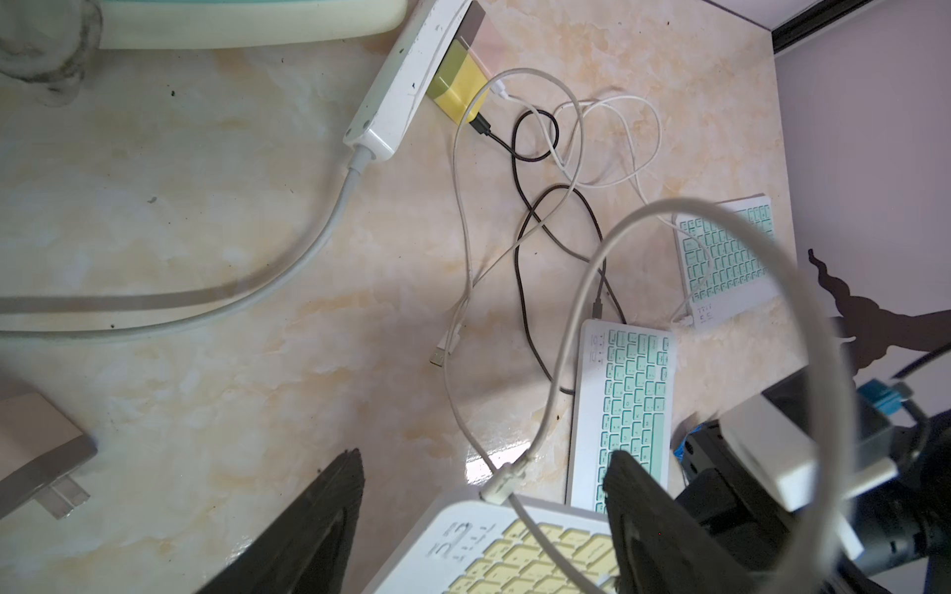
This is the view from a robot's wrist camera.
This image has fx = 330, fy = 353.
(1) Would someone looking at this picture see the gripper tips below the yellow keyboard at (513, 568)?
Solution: No
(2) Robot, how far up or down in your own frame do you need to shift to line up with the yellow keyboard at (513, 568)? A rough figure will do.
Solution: 9 cm down
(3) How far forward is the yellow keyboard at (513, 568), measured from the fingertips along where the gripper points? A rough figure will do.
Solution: 2 cm
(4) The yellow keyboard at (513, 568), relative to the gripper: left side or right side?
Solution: Right
